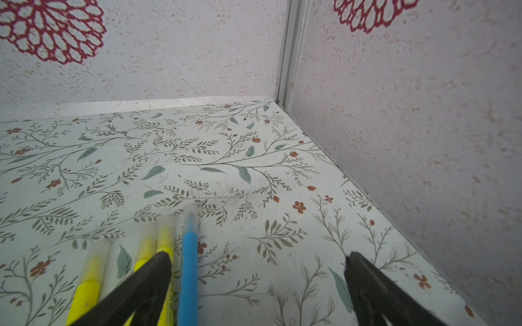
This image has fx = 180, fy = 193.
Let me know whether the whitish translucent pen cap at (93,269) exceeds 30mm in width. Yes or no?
no
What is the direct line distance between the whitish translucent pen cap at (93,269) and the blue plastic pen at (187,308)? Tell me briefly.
~93mm
